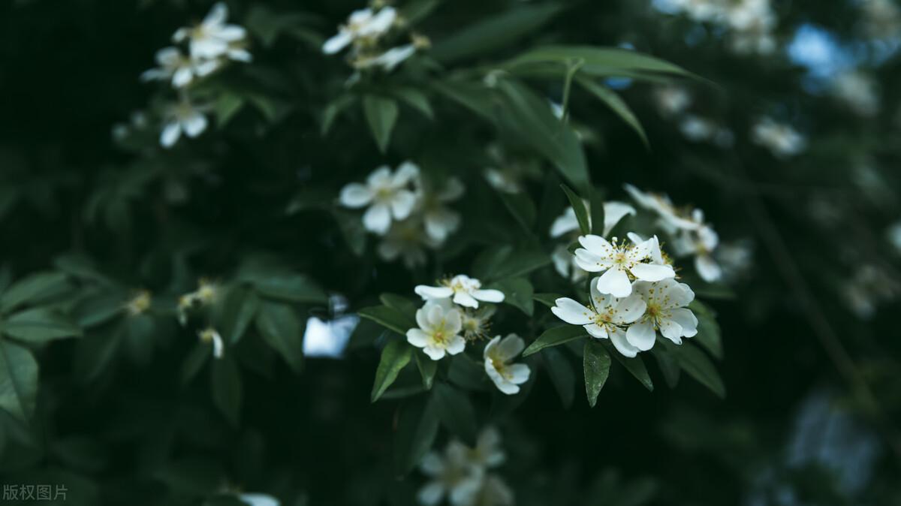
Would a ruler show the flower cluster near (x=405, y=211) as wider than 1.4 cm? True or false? True
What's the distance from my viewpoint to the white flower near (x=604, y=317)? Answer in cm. 26 cm
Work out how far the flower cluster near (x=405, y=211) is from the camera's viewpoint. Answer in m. 0.31 m
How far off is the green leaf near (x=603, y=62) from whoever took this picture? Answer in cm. 32 cm
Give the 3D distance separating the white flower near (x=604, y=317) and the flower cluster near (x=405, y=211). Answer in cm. 8 cm
